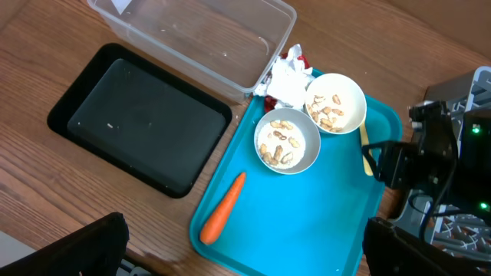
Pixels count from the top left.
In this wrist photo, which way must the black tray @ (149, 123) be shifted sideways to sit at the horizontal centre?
right

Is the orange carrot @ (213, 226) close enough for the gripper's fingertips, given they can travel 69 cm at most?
yes

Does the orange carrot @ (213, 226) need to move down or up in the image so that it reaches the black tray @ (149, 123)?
up

